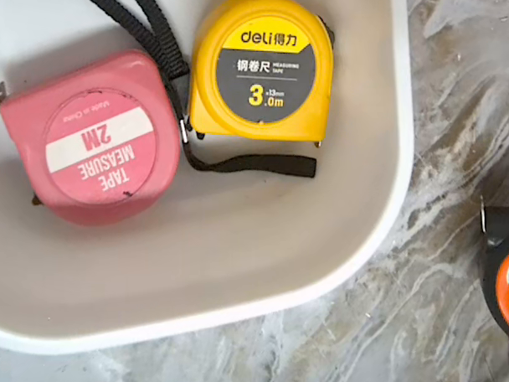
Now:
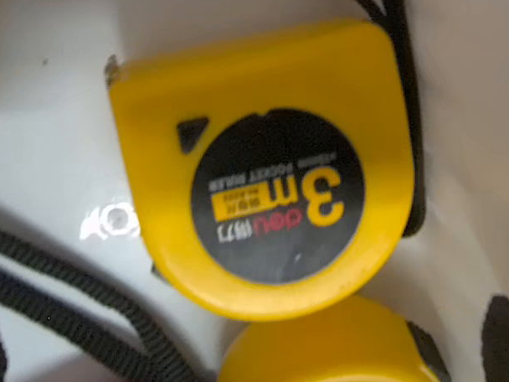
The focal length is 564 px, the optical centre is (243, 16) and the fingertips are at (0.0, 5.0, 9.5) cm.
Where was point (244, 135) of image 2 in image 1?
out of view
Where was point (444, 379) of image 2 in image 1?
[331, 36]
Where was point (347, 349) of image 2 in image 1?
out of view
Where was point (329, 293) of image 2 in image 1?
out of view
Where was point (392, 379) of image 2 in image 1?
[300, 14]
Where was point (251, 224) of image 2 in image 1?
out of view
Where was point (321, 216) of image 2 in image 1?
out of view
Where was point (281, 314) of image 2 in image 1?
out of view
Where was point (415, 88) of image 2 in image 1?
out of view
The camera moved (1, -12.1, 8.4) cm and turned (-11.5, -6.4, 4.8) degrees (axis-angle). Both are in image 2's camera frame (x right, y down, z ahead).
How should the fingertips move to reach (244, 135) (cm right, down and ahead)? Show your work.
Match in image 1: out of view, so can't triangulate
Depth by eye: about 10.8 cm
Right of the camera: about 0.0 cm
Down from the camera: about 2.1 cm
Offset = (right, down, depth) - fingertips = (0.0, 2.1, 10.8) - (0.0, 5.0, 9.5) = (0.0, -2.9, 1.3) cm
Between the fingers? no
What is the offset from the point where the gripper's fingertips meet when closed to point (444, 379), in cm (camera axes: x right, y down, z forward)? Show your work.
Match in image 1: (331, 36)
Lens distortion: small
Corrected for the turn = (331, 36) rotated by (11.5, 6.4, -4.8) degrees = (395, -89)
Disparity in y = -89 - 379 = -468 px
Pixels from centre = -89 - 16 = -105 px
Depth = (focal length * move down - pixels from centre * move ahead) / disparity = (564 * (-12.1) - (-105) * 8.4) / (-468) = (-6824.4 - (-882)) / (-468) = -5942.4 / (-468) = 12.7 cm
Right of the camera: about 4.6 cm
Down from the camera: about 7.6 cm
Offset = (right, down, depth) - fingertips = (4.6, 7.6, 12.7) - (0.0, 5.0, 9.5) = (4.6, 2.6, 3.2) cm
Between the fingers? no
